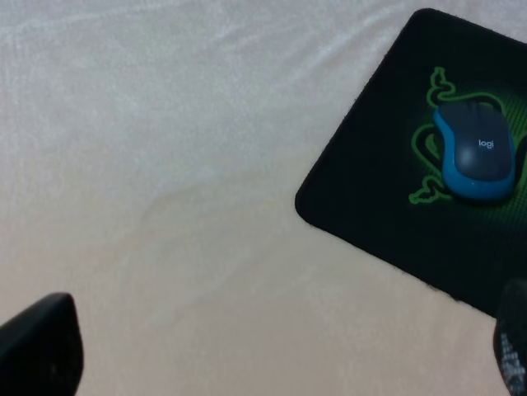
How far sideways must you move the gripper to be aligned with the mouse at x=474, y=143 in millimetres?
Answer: Right: 152 mm.
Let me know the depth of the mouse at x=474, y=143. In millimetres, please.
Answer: 374 mm.
